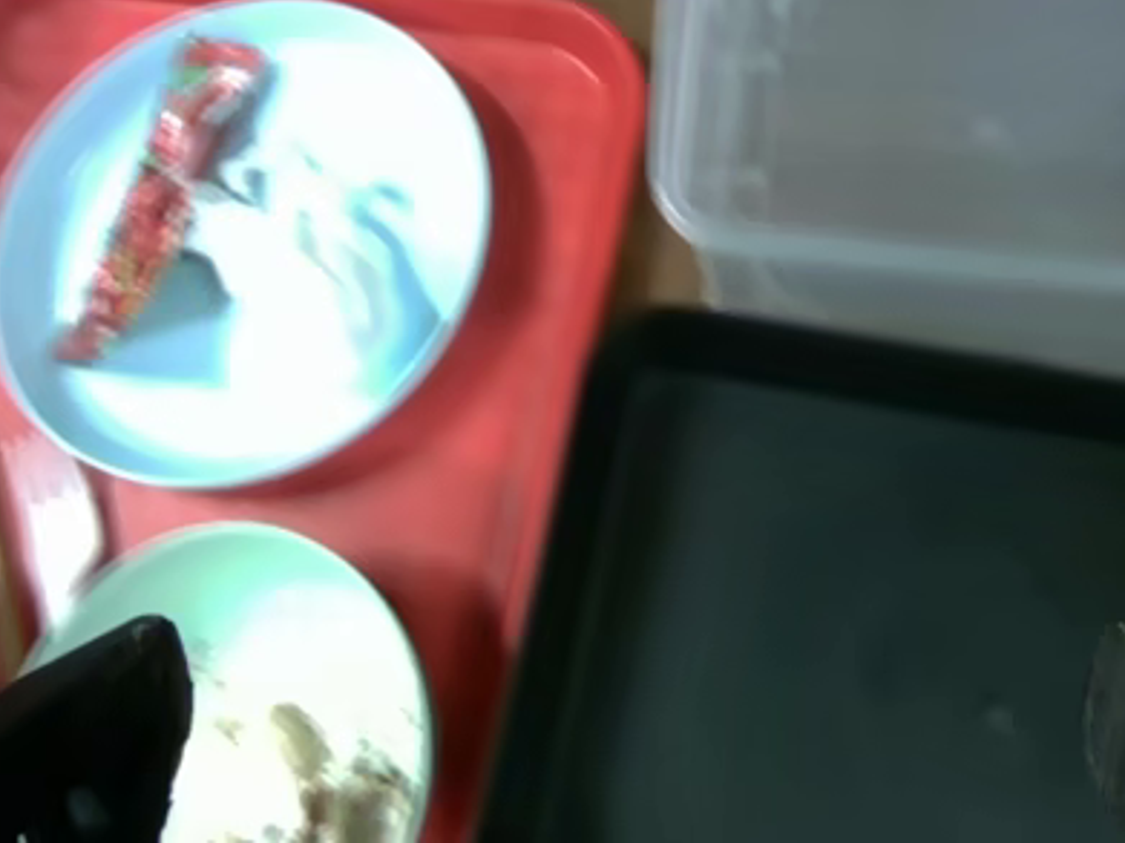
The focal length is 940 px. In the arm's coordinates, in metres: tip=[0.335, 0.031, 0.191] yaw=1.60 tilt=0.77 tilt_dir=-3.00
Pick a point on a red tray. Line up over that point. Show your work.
Red tray: at (430, 499)
Spot straight below the gripper: (703, 653)
Gap right in the picture: about -0.089 m
Gap up in the picture: about 0.047 m
Picture right, in the arm's axes = (cos(yaw), sin(yaw)) = (cos(1.60), sin(1.60)) = (-0.029, 1.000)
Picture up, in the arm's axes = (-sin(yaw), cos(yaw)) = (-1.000, -0.029)
Move = gap right * picture right + gap up * picture up = -0.089 * (-0.029, 1.000) + 0.047 * (-1.000, -0.029) = (-0.044, -0.090) m
Goal = tip + move = (0.335, 0.031) + (-0.044, -0.090) = (0.291, -0.059) m
Length of the move = sqrt((-0.044)^2 + (-0.090)^2) = 0.100 m
Lined up before the move (within 0.02 m)? 0.100 >= 0.02, so no
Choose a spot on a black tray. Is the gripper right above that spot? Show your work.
Black tray: at (870, 522)
Spot straight below the gripper: (703, 653)
Gap right in the picture: about 0.052 m
Gap up in the picture: about 0.038 m
Picture right, in the arm's axes = (cos(yaw), sin(yaw)) = (cos(1.60), sin(1.60)) = (-0.029, 1.000)
Picture up, in the arm's axes = (-sin(yaw), cos(yaw)) = (-1.000, -0.029)
Move = gap right * picture right + gap up * picture up = 0.052 * (-0.029, 1.000) + 0.038 * (-1.000, -0.029) = (-0.040, 0.051) m
Goal = tip + move = (0.335, 0.031) + (-0.040, 0.051) = (0.295, 0.082) m
Length of the move = sqrt((-0.040)^2 + 0.051^2) = 0.065 m
Lined up (within 0.02 m)? 0.065 >= 0.02, so no
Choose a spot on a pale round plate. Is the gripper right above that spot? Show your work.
Pale round plate: at (237, 384)
Spot straight below the gripper: (703, 653)
Gap right in the picture: about -0.160 m
Gap up in the picture: about 0.086 m
Picture right, in the arm's axes = (cos(yaw), sin(yaw)) = (cos(1.60), sin(1.60)) = (-0.029, 1.000)
Picture up, in the arm's axes = (-sin(yaw), cos(yaw)) = (-1.000, -0.029)
Move = gap right * picture right + gap up * picture up = -0.160 * (-0.029, 1.000) + 0.086 * (-1.000, -0.029) = (-0.081, -0.162) m
Goal = tip + move = (0.335, 0.031) + (-0.081, -0.162) = (0.254, -0.131) m
Length of the move = sqrt((-0.081)^2 + (-0.162)^2) = 0.181 m
Lined up (within 0.02 m)? 0.181 >= 0.02, so no
